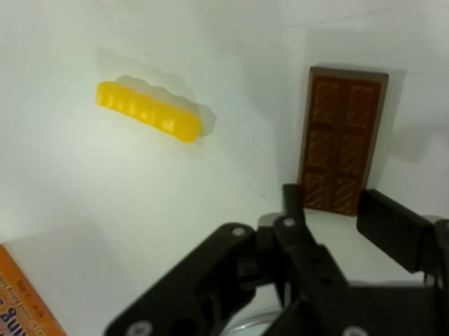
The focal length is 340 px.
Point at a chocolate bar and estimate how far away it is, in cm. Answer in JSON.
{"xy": [342, 136], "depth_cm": 14.8}
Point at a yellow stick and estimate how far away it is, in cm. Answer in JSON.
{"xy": [148, 111], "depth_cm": 16.9}
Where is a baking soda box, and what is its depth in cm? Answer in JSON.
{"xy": [8, 299], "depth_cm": 23.2}
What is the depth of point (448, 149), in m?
0.156
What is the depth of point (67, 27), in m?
0.176
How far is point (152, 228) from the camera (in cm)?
21.1
